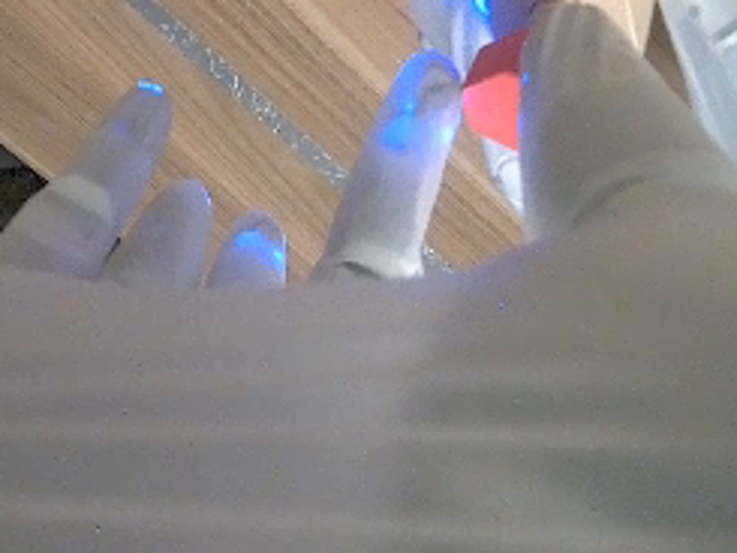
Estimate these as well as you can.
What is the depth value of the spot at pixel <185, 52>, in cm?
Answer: 40.3
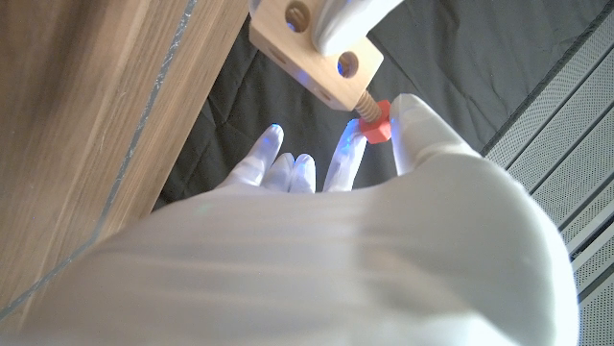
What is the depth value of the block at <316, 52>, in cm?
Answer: 9.7
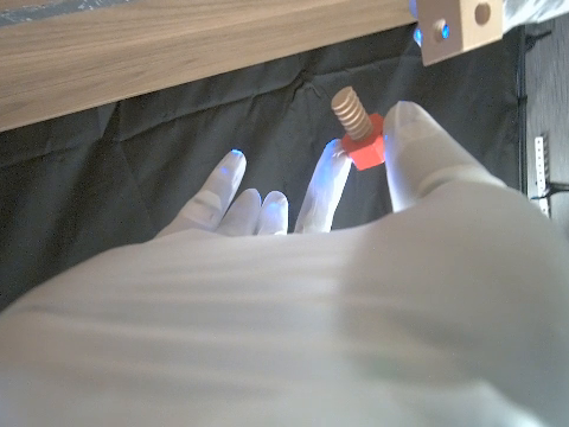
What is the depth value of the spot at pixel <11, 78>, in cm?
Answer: 30.0
